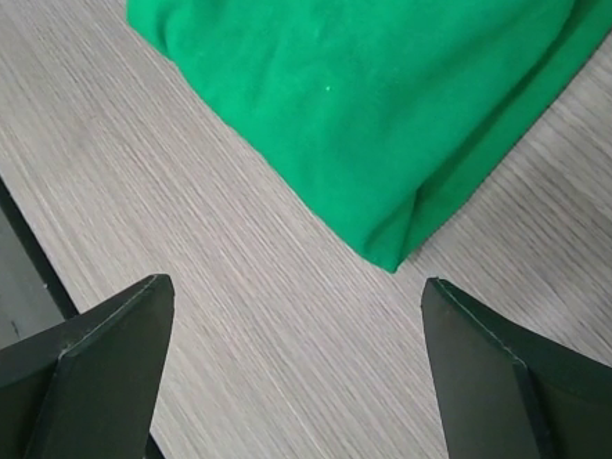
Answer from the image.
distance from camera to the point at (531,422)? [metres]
~0.080 metres

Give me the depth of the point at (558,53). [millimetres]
~170 millimetres

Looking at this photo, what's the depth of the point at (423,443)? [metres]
~0.232 metres

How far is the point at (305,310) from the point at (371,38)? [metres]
~0.129 metres

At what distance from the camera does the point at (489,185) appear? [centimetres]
~20.1 centimetres

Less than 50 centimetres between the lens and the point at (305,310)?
yep

